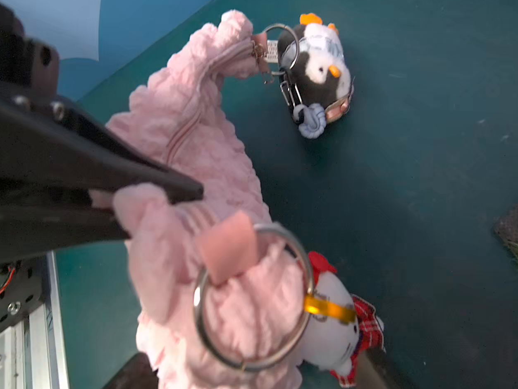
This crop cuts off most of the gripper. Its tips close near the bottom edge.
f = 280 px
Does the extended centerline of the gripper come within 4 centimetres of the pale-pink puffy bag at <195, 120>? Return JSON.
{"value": false}
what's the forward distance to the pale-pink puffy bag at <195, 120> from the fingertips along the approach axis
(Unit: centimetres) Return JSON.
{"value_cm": 12.8}
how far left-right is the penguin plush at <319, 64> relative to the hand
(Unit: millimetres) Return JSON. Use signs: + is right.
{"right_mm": 67}
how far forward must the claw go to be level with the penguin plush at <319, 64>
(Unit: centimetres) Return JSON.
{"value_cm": 23.9}
